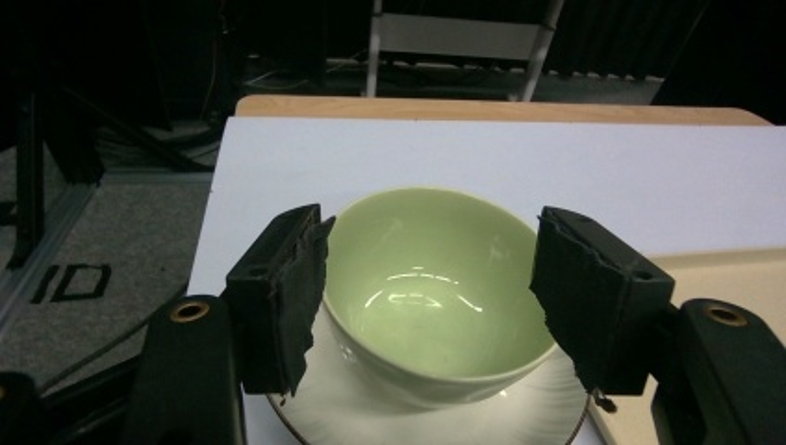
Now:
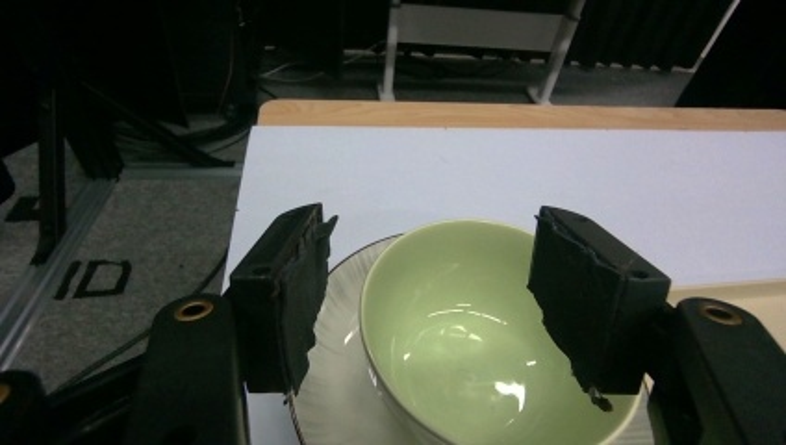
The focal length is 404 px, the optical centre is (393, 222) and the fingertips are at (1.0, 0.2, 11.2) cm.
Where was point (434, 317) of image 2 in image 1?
[396, 283]
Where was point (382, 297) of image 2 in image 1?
[340, 262]
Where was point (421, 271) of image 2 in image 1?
[381, 235]
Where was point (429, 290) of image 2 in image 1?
[389, 254]
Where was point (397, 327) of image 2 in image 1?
[357, 291]
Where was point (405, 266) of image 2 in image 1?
[363, 228]
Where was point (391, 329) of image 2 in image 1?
[351, 293]
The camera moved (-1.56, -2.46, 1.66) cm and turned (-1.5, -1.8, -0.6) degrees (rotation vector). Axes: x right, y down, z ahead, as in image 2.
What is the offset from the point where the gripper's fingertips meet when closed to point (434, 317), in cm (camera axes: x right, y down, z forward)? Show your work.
In image 1: (396, 283)
Lens distortion: small
With the camera's turn undone = (396, 283) rotated by (1.5, 1.8, 0.6) degrees = (408, 272)
Parallax in y = 272 - 317 = -45 px
Pixels from centre = 272 - 222 = 50 px
Depth = (focal length * move down - pixels from centre * move ahead) / parallax = (404 * (-2.46) - 50 * 1.66) / (-45) = (-993.84 - 83) / (-45) = -1076.84 / (-45) = 23.9 cm
Right of the camera = (x - centre x) * depth / focal length = (434 - 393) * 23.9 / 404 = 2.4 cm
Down from the camera = (y - centre y) * depth / focal length = (317 - 222) * 23.9 / 404 = 5.6 cm
From the fingertips = (right, down, depth) - fingertips = (2.4, 5.6, 23.9) - (1.0, 0.2, 11.2) = (1.4, 5.4, 12.7) cm
Between the fingers? no
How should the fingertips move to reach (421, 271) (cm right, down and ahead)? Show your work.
In image 1: (381, 235)
Lens distortion: small
With the camera's turn undone = (381, 235) rotated by (1.5, 1.8, 0.6) degrees = (394, 224)
Parallax in y = 224 - 271 = -47 px
Pixels from centre = 224 - 222 = 2 px
Depth = (focal length * move down - pixels from centre * move ahead) / parallax = (404 * (-2.46) - 2 * 1.66) / (-47) = (-993.84 - 3.32) / (-47) = -997.16 / (-47) = 21.2 cm
Right of the camera = (x - centre x) * depth / focal length = (421 - 393) * 21.2 / 404 = 1.5 cm
Down from the camera = (y - centre y) * depth / focal length = (271 - 222) * 21.2 / 404 = 2.6 cm
From the fingertips = (right, down, depth) - fingertips = (1.5, 2.6, 21.2) - (1.0, 0.2, 11.2) = (0.5, 2.4, 10.0) cm
Between the fingers? no
